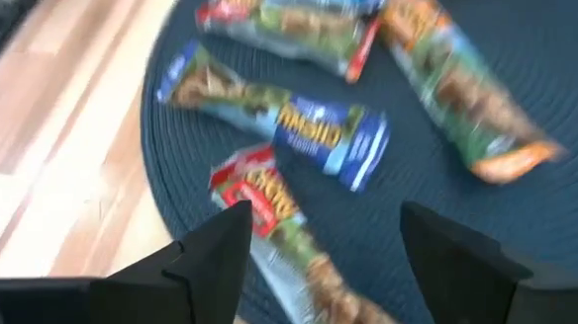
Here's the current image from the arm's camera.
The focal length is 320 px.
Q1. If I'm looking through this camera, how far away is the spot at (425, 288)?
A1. It's 8.9 centimetres away.

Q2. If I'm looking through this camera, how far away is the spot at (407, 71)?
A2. It's 18.5 centimetres away.

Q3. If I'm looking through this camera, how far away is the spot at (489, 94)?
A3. It's 15.2 centimetres away.

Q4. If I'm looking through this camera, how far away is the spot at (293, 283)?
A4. It's 13.5 centimetres away.

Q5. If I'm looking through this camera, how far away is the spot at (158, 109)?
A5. It's 21.0 centimetres away.

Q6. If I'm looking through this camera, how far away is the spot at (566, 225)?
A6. It's 14.0 centimetres away.

